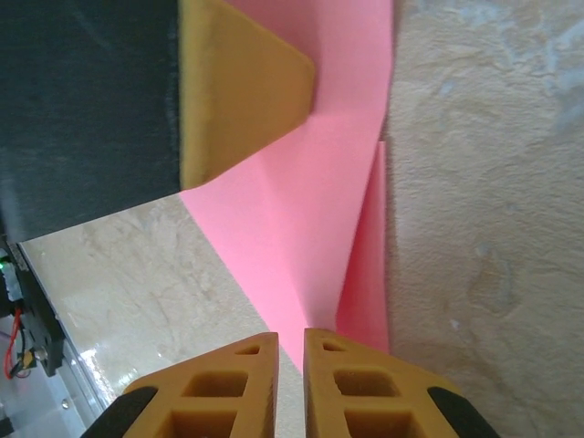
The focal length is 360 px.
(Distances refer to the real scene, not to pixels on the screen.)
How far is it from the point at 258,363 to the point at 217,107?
51mm

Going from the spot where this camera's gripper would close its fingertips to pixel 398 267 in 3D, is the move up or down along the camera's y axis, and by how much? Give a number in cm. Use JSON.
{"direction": "up", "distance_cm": 2.2}

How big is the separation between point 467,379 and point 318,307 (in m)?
0.041

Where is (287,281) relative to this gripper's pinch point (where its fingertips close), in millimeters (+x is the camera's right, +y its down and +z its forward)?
(-1, -14, 17)

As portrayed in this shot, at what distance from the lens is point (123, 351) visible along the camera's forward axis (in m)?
0.220

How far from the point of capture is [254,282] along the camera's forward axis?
0.402 ft

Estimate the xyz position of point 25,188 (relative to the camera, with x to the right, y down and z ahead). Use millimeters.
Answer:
(-46, -5, 62)

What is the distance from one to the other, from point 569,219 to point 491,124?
22mm

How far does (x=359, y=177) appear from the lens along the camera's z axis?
88 mm

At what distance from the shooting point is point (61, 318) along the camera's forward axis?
302mm

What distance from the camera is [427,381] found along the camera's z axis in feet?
0.214

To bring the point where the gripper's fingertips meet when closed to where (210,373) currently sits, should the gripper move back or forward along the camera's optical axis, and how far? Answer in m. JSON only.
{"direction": "back", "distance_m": 0.022}

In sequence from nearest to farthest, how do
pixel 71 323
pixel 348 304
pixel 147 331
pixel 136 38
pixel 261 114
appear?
pixel 136 38 → pixel 261 114 → pixel 348 304 → pixel 147 331 → pixel 71 323

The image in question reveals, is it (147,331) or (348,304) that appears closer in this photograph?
(348,304)

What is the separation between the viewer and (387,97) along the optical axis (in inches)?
3.15

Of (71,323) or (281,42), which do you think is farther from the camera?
(71,323)

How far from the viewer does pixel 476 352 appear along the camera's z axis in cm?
7.8

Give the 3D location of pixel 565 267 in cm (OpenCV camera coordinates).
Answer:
(5.0, 0.9, 6.5)

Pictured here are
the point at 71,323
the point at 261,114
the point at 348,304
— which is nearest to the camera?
the point at 261,114

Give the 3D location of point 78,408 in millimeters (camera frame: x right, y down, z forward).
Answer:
(-187, 169, 315)

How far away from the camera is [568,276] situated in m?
0.064

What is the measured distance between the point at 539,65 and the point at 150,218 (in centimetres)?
15.0

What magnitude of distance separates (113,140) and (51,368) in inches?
14.18

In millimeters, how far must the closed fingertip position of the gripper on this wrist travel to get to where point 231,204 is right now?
52

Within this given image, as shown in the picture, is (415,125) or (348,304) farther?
(348,304)

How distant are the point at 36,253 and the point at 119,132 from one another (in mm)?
322

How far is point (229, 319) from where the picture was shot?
0.452 feet
